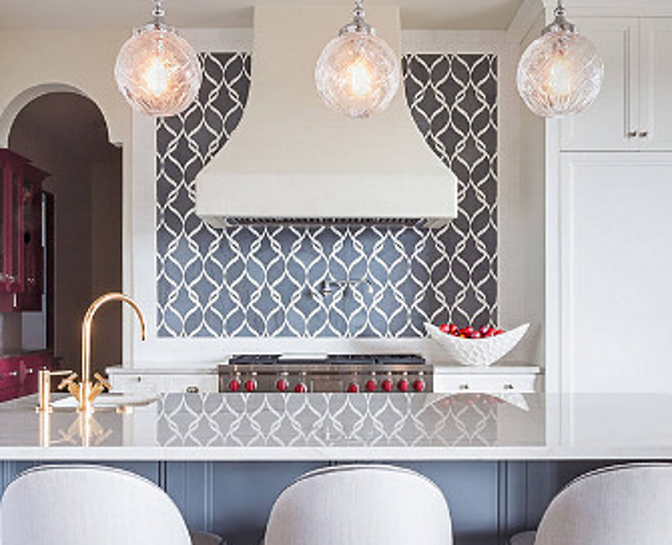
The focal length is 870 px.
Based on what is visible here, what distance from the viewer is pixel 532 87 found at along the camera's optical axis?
2.60m

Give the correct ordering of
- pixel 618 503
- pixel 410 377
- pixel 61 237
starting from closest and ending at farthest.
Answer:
1. pixel 618 503
2. pixel 410 377
3. pixel 61 237

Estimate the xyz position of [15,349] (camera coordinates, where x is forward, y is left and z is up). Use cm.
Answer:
(560, 205, -50)

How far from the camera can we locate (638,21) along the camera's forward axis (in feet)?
14.7

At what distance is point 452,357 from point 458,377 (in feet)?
1.31

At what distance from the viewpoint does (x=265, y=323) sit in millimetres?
5121

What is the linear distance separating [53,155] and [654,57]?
547cm

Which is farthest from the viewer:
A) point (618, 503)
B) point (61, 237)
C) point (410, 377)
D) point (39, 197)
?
point (61, 237)

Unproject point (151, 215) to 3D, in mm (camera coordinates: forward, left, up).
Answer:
(5134, 1070, 323)

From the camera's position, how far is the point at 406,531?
1.63m

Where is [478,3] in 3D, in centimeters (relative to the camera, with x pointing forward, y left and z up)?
(469, -76, 141)

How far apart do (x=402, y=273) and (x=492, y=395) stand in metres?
2.31

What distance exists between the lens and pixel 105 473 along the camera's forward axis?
1646 millimetres

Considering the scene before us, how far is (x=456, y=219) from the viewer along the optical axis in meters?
5.10

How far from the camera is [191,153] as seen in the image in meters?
5.15

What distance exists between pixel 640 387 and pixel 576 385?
33 centimetres

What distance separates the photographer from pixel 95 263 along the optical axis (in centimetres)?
830

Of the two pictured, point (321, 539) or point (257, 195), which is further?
point (257, 195)

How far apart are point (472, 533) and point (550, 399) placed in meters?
0.58

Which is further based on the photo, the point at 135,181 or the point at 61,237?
the point at 61,237

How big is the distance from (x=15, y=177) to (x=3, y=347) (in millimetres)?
1070

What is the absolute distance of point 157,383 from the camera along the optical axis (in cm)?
460
